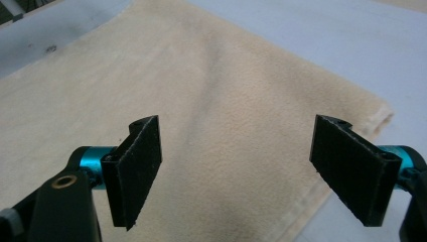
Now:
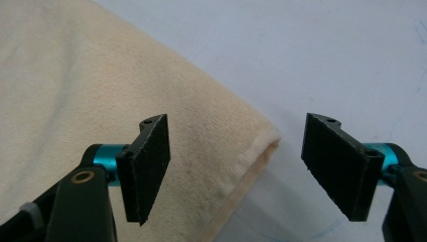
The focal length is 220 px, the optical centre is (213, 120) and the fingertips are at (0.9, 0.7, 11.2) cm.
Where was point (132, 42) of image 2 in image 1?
[263, 47]
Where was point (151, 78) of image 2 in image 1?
[282, 70]
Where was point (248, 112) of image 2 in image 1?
[363, 96]
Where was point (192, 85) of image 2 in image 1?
[319, 76]
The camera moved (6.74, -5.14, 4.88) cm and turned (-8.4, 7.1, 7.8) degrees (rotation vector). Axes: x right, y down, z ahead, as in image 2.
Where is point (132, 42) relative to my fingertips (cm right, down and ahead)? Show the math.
Same point in image 1: (263, 47)
Lens distortion: small
Without the rotation = (263, 47) rotated by (8.4, -7.1, -7.8) degrees = (224, 6)
Disparity in x = 224 - 132 = 92 px
Pixels from centre = 224 - 213 = 11 px
Depth = (focal length * move right - pixels from centre * move ahead) / disparity = (220 * 6.74 - 11 * 4.88) / 92 = (1482.8 - 53.68) / 92 = 1429.12 / 92 = 15.5 cm
Right of the camera = (x - centre x) * depth / focal length = (132 - 213) * 15.5 / 220 = -5.7 cm
Down from the camera = (y - centre y) * depth / focal length = (42 - 120) * 15.5 / 220 = -5.5 cm
Offset = (right, down, depth) - fingertips = (-5.7, -5.5, 15.5) - (0.9, 0.7, 11.2) = (-6.6, -6.2, 4.3) cm
Would the fingertips close on that exact spot? no
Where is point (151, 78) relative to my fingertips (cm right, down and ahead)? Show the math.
Same point in image 1: (282, 70)
Lens distortion: small
Without the rotation = (282, 70) rotated by (8.4, -7.1, -7.8) degrees = (246, 29)
Disparity in x = 246 - 151 = 95 px
Pixels from centre = 246 - 213 = 33 px
Depth = (focal length * move right - pixels from centre * move ahead) / disparity = (220 * 6.74 - 33 * 4.88) / 95 = (1482.8 - 161.04) / 95 = 1321.76 / 95 = 13.9 cm
Right of the camera = (x - centre x) * depth / focal length = (151 - 213) * 13.9 / 220 = -3.9 cm
Down from the camera = (y - centre y) * depth / focal length = (78 - 120) * 13.9 / 220 = -2.7 cm
Offset = (right, down, depth) - fingertips = (-3.9, -2.7, 13.9) - (0.9, 0.7, 11.2) = (-4.8, -3.4, 2.7) cm
Would the fingertips close on that exact spot? no
